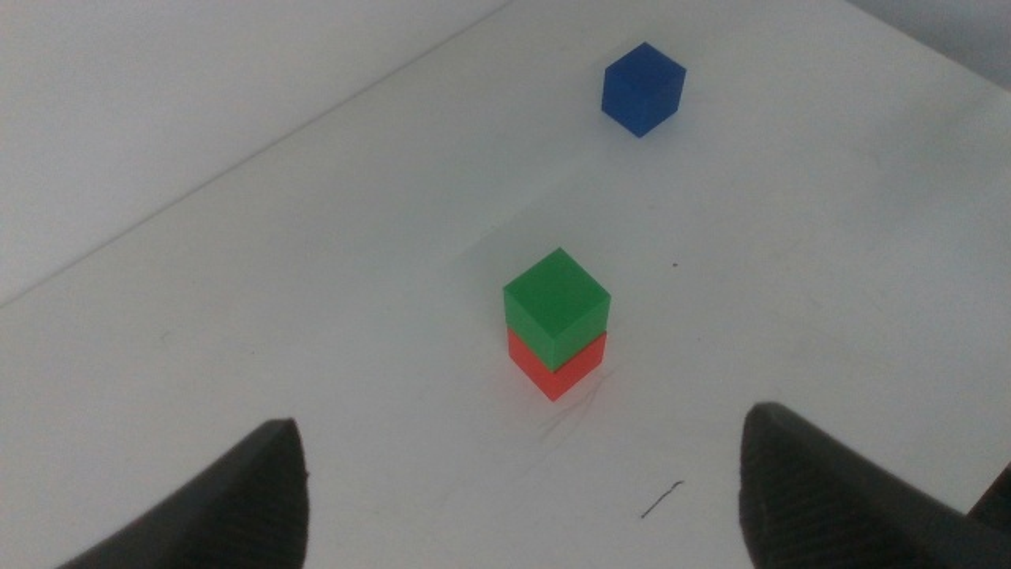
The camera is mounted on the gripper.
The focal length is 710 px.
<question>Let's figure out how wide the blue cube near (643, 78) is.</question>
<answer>7.2 cm</answer>
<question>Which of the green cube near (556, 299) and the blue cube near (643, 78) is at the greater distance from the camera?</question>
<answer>the blue cube</answer>
